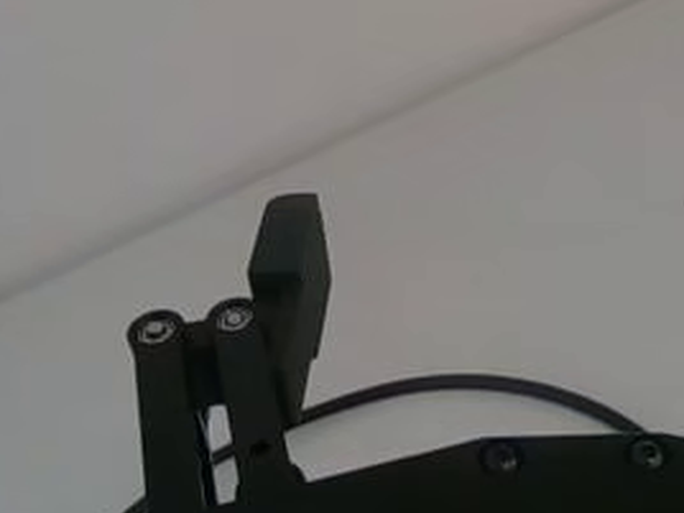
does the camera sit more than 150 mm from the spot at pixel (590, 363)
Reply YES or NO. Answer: YES.
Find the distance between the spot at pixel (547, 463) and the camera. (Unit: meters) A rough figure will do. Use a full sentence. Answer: The estimated depth of the spot at pixel (547, 463) from the camera is 0.11 m.
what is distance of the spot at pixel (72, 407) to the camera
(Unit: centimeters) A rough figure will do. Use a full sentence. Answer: Looking through the camera, the spot at pixel (72, 407) is about 44 cm away.
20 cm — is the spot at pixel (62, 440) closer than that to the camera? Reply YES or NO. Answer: NO.
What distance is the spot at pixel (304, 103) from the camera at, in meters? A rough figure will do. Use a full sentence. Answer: The spot at pixel (304, 103) is at a depth of 0.53 m.
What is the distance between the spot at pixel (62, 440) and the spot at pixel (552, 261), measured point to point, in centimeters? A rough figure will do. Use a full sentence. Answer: The 3D distance between the spot at pixel (62, 440) and the spot at pixel (552, 261) comes to 20 cm.
